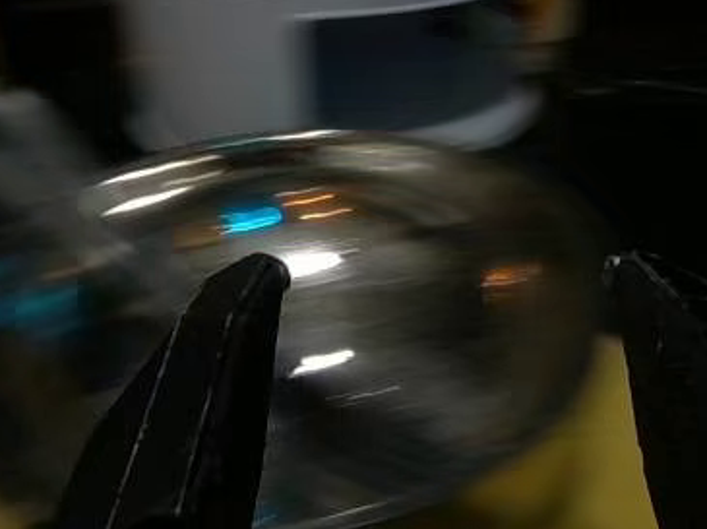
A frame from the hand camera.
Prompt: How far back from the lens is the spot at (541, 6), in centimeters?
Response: 49.5 cm

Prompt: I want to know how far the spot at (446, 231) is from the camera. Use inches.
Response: 9.1 in

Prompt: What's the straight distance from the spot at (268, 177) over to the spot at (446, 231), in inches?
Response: 2.5 in

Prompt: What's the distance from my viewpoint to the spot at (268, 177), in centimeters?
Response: 25.6 cm

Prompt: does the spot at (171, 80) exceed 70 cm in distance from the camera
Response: no

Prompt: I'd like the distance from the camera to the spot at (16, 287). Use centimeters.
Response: 21.4 cm

